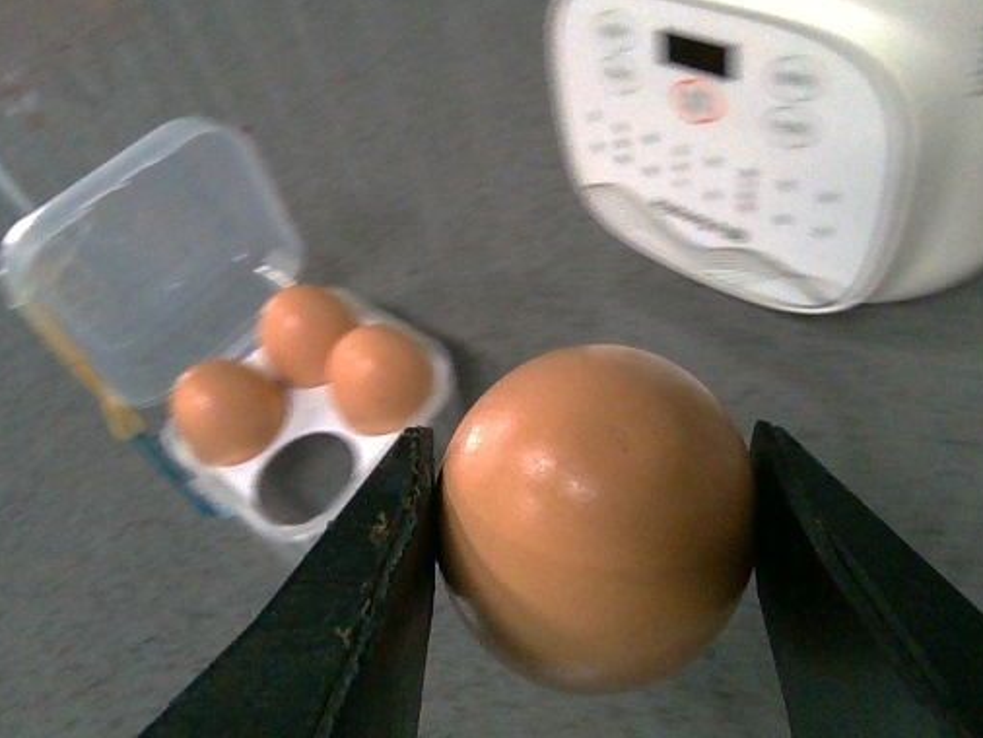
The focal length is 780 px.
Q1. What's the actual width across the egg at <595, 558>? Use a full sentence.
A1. The width across the egg at <595, 558> works out to 3.6 centimeters.

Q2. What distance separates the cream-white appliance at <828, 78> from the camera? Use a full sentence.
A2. The camera sees the cream-white appliance at <828, 78> at a depth of 23.3 centimeters.

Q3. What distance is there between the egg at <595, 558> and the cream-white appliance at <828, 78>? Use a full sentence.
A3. From the egg at <595, 558> to the cream-white appliance at <828, 78> it is 19.7 centimeters.

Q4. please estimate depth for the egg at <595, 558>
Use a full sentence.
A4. The depth of the egg at <595, 558> is 8.1 centimeters.

